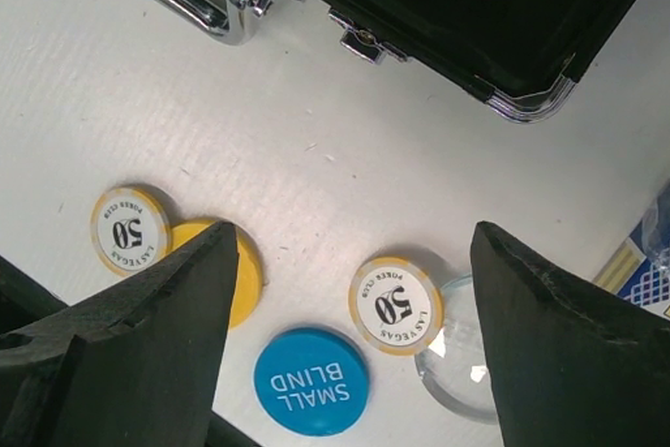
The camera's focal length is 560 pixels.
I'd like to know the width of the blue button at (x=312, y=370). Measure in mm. 50 millimeters
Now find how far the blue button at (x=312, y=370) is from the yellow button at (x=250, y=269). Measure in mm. 51 millimeters
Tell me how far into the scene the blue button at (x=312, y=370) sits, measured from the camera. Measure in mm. 237 millimeters
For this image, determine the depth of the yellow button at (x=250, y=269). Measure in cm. 23.2 centimeters
